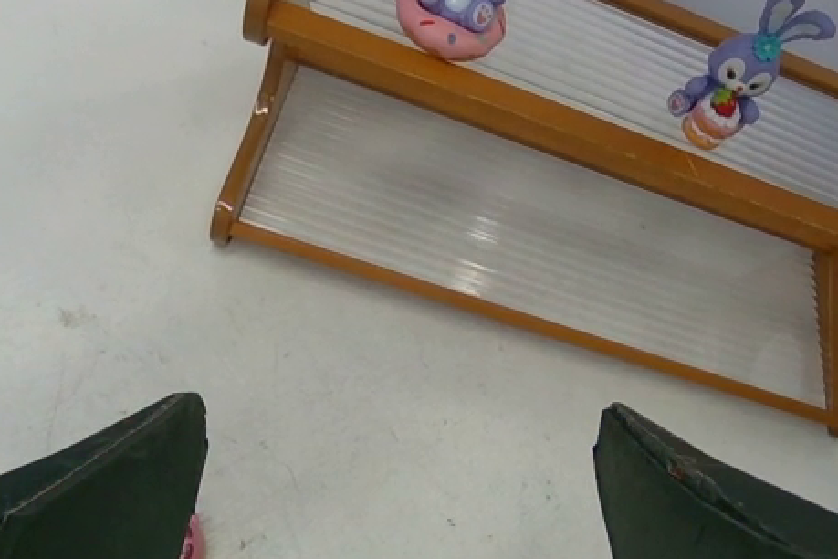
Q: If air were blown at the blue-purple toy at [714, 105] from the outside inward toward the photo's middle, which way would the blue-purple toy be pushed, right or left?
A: left
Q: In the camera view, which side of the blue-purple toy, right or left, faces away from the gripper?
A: right
